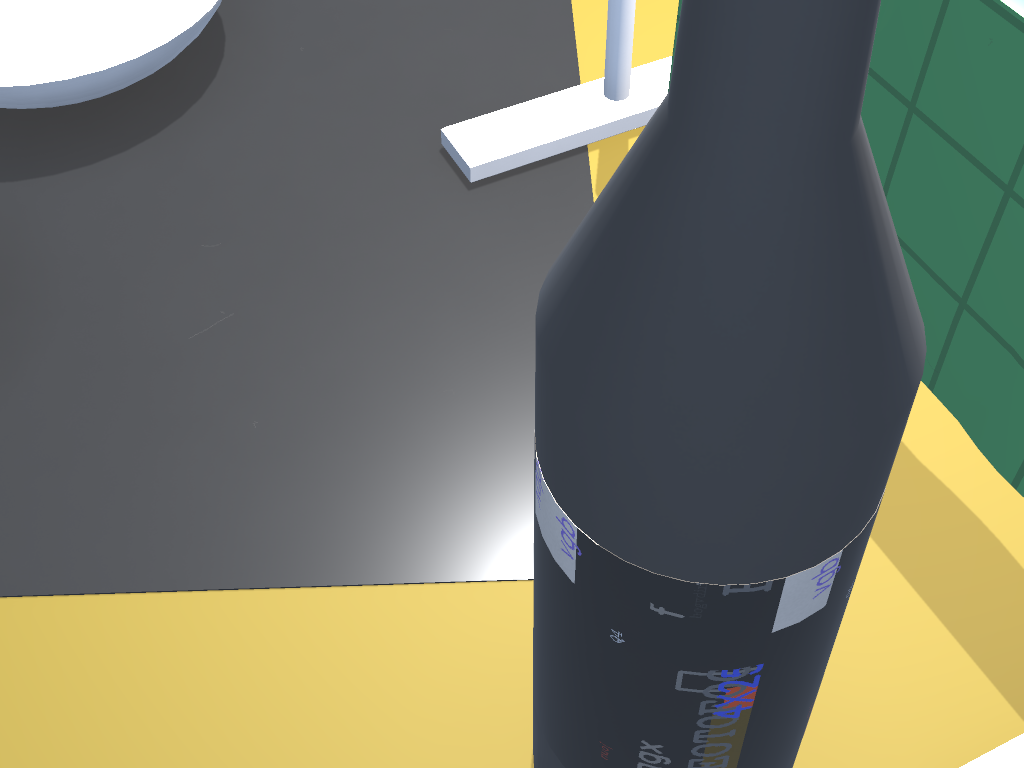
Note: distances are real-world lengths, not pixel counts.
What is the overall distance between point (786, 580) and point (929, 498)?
0.217 metres

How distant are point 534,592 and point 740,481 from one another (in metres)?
0.104

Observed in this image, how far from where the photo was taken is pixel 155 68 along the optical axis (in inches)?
23.35

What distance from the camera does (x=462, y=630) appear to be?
16.93 inches

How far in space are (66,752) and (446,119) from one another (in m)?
0.326

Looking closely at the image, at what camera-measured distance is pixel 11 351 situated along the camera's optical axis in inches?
20.19

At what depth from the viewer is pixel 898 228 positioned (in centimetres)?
42.0

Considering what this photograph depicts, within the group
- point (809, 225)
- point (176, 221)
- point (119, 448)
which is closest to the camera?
point (809, 225)

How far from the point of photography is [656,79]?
60.5cm

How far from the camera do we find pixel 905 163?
40.8 centimetres

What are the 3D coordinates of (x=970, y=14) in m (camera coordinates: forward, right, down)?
(0.365, 0.125, -0.101)

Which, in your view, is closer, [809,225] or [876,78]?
[809,225]

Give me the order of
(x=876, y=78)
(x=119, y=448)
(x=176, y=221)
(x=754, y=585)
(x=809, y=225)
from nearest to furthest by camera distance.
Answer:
1. (x=809, y=225)
2. (x=754, y=585)
3. (x=876, y=78)
4. (x=119, y=448)
5. (x=176, y=221)

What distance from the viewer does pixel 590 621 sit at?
0.293 m

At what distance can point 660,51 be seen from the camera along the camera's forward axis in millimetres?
641

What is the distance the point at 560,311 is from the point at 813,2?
80 millimetres

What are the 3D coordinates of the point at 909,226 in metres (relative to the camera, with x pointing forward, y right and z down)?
(0.415, 0.124, -0.049)

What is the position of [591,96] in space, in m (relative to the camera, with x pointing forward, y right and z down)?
(0.597, 0.036, -0.129)

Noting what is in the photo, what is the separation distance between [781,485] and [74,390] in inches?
13.19

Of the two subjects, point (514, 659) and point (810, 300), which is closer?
point (810, 300)

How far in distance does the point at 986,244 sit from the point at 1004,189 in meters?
0.019

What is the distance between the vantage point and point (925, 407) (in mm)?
491
